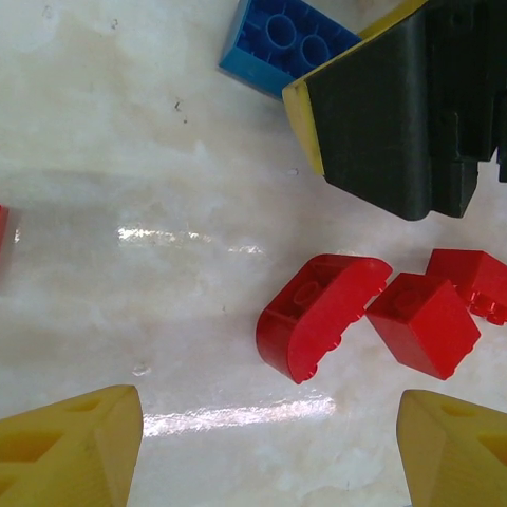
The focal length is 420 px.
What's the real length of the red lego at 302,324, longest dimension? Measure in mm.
Around 58 millimetres long.
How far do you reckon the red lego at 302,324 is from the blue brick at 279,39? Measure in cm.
Straight line: 11.4 centimetres.
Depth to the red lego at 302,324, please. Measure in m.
Looks like 0.161 metres.
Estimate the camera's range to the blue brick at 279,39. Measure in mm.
Approximately 166 millimetres.
